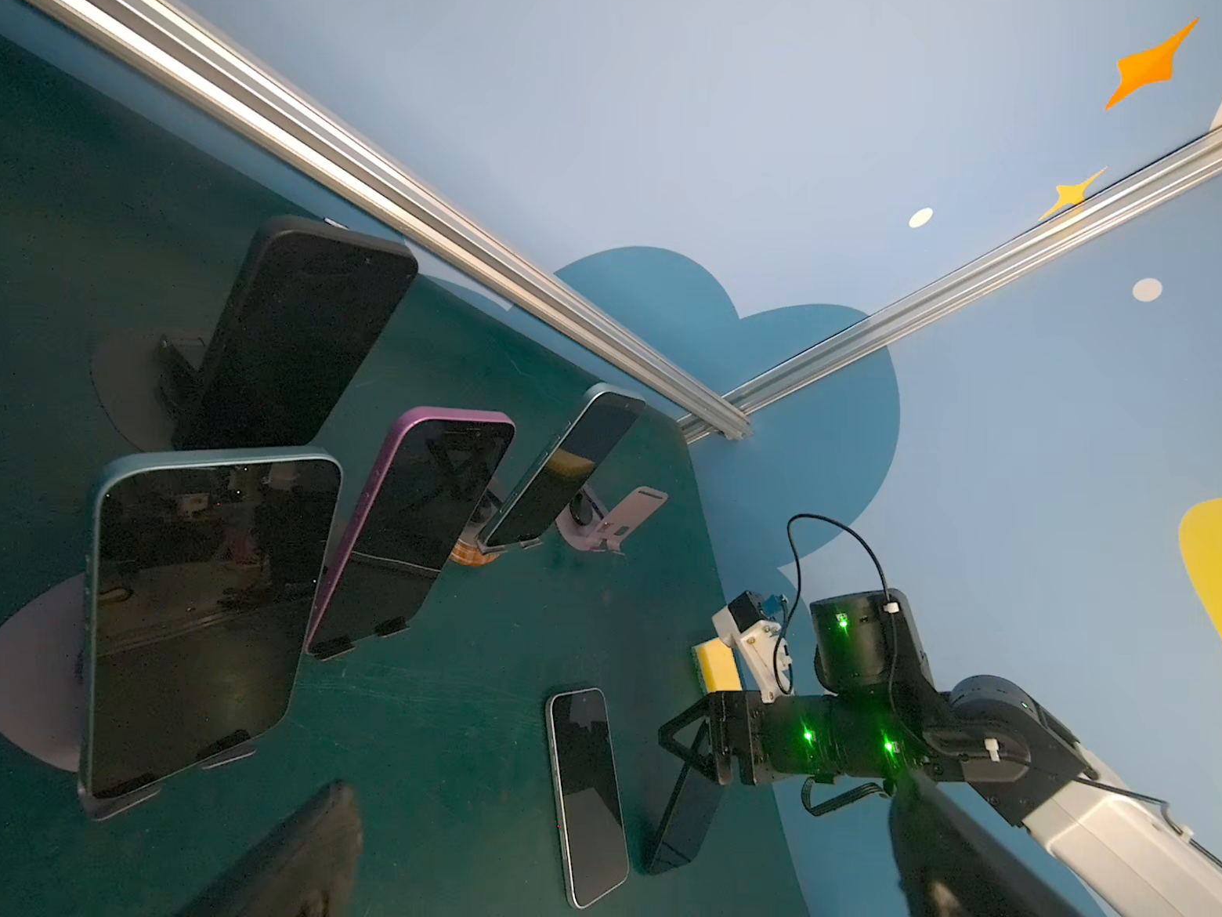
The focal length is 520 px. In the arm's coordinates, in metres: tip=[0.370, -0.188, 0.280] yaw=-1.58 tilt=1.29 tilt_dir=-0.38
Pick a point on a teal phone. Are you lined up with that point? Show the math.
Teal phone: at (210, 523)
Spot straight below the gripper: (135, 881)
Offset right in the image ≈ -0.055 m, ignoring height (the point only appears right of the landing spot because of the viewpoint)
Offset up in the image ≈ 0.082 m
Image right, in the arm's axes = (cos(yaw), sin(yaw)) = (cos(-1.58), sin(-1.58)) = (-0.009, -1.000)
Image up, in the arm's axes = (-sin(yaw), cos(yaw)) = (1.000, -0.009)
Move = offset right × image right + offset up × image up = -0.055 × (-0.009, -1.000) + 0.082 × (1.000, -0.009) = (0.082, 0.054) m
Goal = tip + move = (0.370, -0.188) + (0.082, 0.054) = (0.452, -0.134) m
Length of the move = √(0.082² + 0.054²) = 0.098 m
Lined up (within 0.02 m)? 0.098 ≥ 0.02, so no
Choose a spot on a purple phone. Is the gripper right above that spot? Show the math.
Purple phone: at (445, 448)
Spot straight below the gripper: (135, 881)
Offset right in the image ≈ 0.009 m
Offset up in the image ≈ 0.146 m
Image right, in the arm's axes = (cos(yaw), sin(yaw)) = (cos(-1.58), sin(-1.58)) = (-0.009, -1.000)
Image up, in the arm's axes = (-sin(yaw), cos(yaw)) = (1.000, -0.009)
Move = offset right × image right + offset up × image up = 0.009 × (-0.009, -1.000) + 0.146 × (1.000, -0.009) = (0.146, -0.010) m
Goal = tip + move = (0.370, -0.188) + (0.146, -0.010) = (0.516, -0.198) m
Length of the move = √(0.146² + (-0.010)²) = 0.146 m
Lined up (within 0.02 m)? 0.146 ≥ 0.02, so no
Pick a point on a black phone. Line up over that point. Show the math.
Black phone: at (319, 288)
Spot straight below the gripper: (135, 881)
Offset right in the image ≈ -0.061 m, ignoring height (the point only appears right of the landing spot because of the viewpoint)
Offset up in the image ≈ 0.186 m
Image right, in the arm's axes = (cos(yaw), sin(yaw)) = (cos(-1.58), sin(-1.58)) = (-0.009, -1.000)
Image up, in the arm's axes = (-sin(yaw), cos(yaw)) = (1.000, -0.009)
Move = offset right × image right + offset up × image up = -0.061 × (-0.009, -1.000) + 0.186 × (1.000, -0.009) = (0.187, 0.059) m
Goal = tip + move = (0.370, -0.188) + (0.187, 0.059) = (0.557, -0.129) m
Length of the move = √(0.187² + 0.059²) = 0.196 m
Lined up before the move (within 0.02 m)? 0.196 ≥ 0.02, so no
